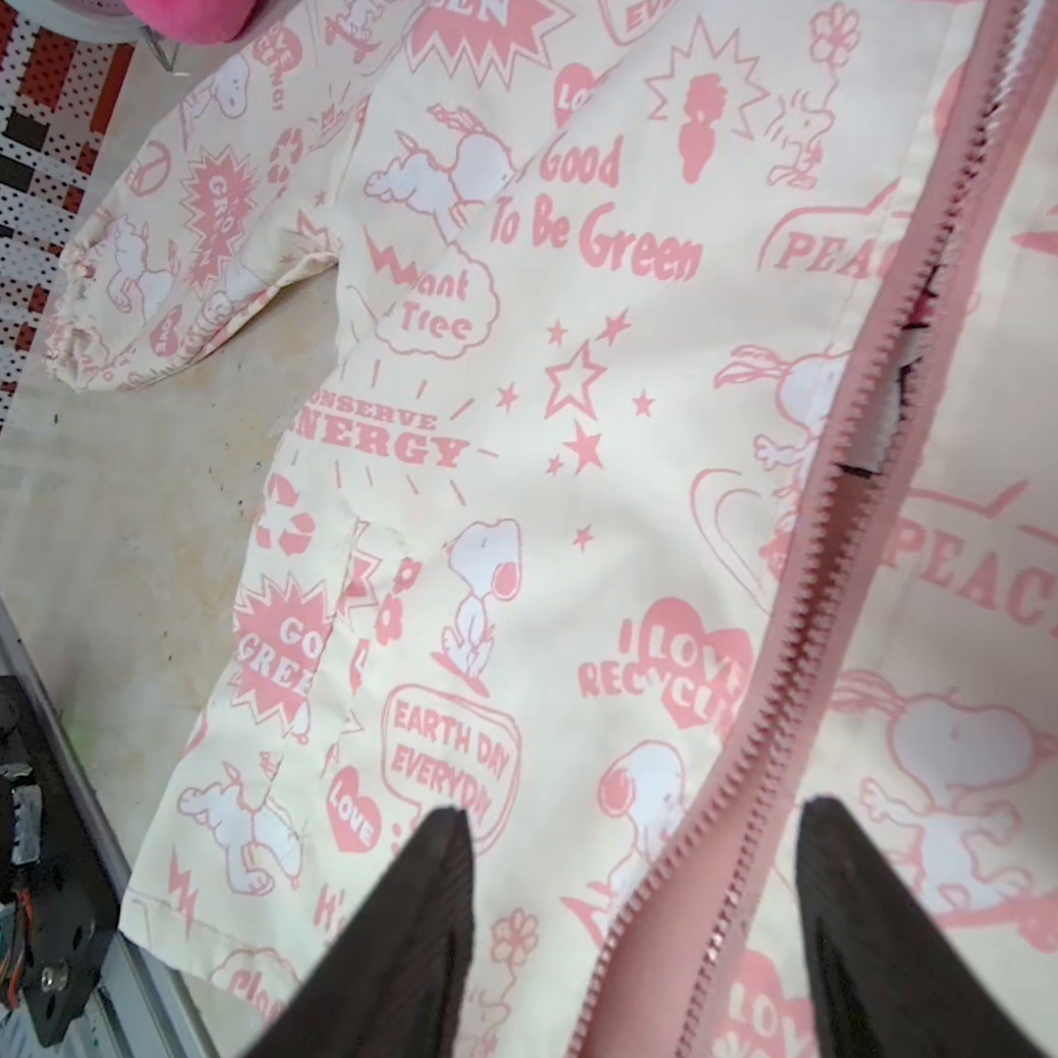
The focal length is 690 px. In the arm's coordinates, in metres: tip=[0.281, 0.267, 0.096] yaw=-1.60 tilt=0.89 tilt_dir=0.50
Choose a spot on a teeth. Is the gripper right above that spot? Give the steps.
Teeth: pixel (794, 613)
Where the gripper would land: (803, 790)
Gap right in the picture ≈ 0.003 m
Gap up in the picture ≈ 0.037 m
Picture right, in the arm's axes = (cos(yaw), sin(yaw)) = (cos(-1.60), sin(-1.60)) = (-0.029, -1.000)
Picture up, in the arm's axes = (-sin(yaw), cos(yaw)) = (1.000, -0.029)
Move = gap right × picture right + gap up × picture up = 0.003 × (-0.029, -1.000) + 0.037 × (1.000, -0.029) = (0.037, -0.004) m
New position = tip + move = (0.281, 0.267) + (0.037, -0.004) = (0.318, 0.263) m
Distance to move = √(0.037² + (-0.004)²) = 0.037 m
Lined up (within 0.02 m)? 0.037 ≥ 0.02, so no
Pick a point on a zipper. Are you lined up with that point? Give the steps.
Zipper: pixel (835, 467)
Where the gripper would land: (803, 790)
Gap right in the picture ≈ 0.016 m
Gap up in the picture ≈ 0.067 m
Picture right, in the arm's axes = (cos(yaw), sin(yaw)) = (cos(-1.60), sin(-1.60)) = (-0.029, -1.000)
Picture up, in the arm's axes = (-sin(yaw), cos(yaw)) = (1.000, -0.029)
Move = gap right × picture right + gap up × picture up = 0.016 × (-0.029, -1.000) + 0.067 × (1.000, -0.029) = (0.067, -0.018) m
New position = tip + move = (0.281, 0.267) + (0.067, -0.018) = (0.348, 0.249) m
Distance to move = √(0.067² + (-0.018)²) = 0.069 m
Lined up (within 0.02 m)? 0.069 ≥ 0.02, so no
